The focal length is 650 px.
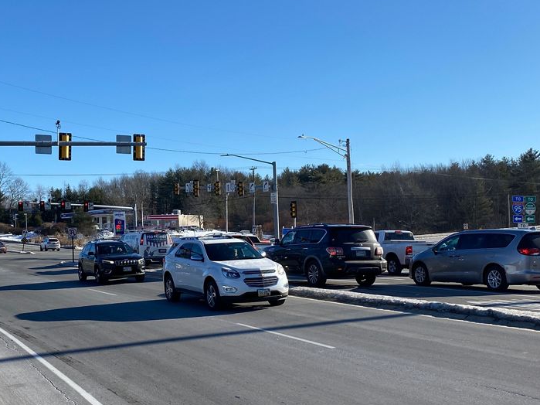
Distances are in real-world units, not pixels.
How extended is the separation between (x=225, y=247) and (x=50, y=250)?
60.5 meters

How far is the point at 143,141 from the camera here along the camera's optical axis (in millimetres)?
28096

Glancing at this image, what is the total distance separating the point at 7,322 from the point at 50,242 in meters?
61.9

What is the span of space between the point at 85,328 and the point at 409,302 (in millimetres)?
7146

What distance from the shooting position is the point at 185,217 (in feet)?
256

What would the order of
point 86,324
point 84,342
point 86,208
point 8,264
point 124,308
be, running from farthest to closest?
point 86,208 > point 8,264 > point 124,308 > point 86,324 > point 84,342

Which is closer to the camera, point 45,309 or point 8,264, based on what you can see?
point 45,309

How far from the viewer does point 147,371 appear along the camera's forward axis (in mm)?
8973

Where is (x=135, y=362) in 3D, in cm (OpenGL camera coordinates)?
(-202, -241, -963)

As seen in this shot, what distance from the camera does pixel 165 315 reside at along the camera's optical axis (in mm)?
14827

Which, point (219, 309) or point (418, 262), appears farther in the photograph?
point (418, 262)

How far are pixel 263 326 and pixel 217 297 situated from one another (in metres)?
2.71

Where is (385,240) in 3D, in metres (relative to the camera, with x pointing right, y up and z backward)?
(4.84, -1.63, -28.41)

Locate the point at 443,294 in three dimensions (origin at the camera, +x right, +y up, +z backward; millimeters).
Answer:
(4680, -2503, -18431)

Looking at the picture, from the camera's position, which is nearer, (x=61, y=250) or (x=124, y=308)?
(x=124, y=308)

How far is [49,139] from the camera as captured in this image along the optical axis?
80.8 feet

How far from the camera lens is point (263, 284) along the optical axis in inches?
604

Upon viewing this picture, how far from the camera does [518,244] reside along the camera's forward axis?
18.7m

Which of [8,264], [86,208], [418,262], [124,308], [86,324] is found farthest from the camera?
[86,208]

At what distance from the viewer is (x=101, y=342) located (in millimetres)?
11338

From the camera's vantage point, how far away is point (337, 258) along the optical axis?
19.8 metres

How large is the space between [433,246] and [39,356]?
13920 millimetres

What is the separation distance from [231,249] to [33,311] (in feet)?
17.9
